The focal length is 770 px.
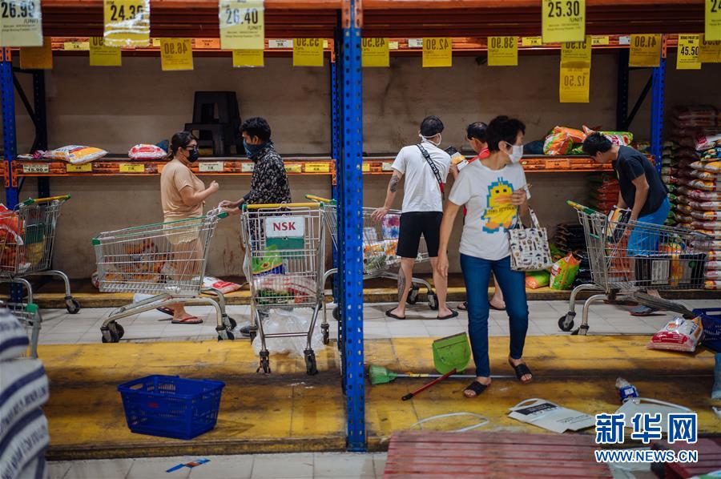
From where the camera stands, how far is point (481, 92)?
8.93m

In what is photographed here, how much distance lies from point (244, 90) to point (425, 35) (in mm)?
4140

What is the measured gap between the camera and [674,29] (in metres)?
5.03

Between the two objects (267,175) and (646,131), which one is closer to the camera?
(267,175)

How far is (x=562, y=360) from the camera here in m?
5.68

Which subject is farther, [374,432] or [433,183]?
[433,183]

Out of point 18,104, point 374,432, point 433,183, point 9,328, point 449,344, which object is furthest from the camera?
point 18,104

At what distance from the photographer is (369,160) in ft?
26.4

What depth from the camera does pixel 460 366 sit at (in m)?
5.38

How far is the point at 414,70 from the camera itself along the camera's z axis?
8859 millimetres

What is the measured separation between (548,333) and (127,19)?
4.49 meters

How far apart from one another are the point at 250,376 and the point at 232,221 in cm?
379

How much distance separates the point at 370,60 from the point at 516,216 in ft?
4.70

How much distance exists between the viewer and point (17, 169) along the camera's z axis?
7.74 meters

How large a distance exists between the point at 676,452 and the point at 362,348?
5.52 ft

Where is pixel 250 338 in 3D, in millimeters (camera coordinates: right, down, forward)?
(-915, 822, 6395)

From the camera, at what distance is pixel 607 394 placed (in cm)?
498

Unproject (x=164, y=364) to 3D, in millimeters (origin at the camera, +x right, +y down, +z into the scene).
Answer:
(-1430, 910, 5621)

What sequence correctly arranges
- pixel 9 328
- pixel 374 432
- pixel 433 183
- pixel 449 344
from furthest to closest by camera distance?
pixel 433 183 > pixel 449 344 > pixel 374 432 > pixel 9 328

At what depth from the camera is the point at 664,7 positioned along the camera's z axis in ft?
14.4

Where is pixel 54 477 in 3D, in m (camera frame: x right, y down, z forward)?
(-1.62, 1.26, 4.06)

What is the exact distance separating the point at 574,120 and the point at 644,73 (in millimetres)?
964
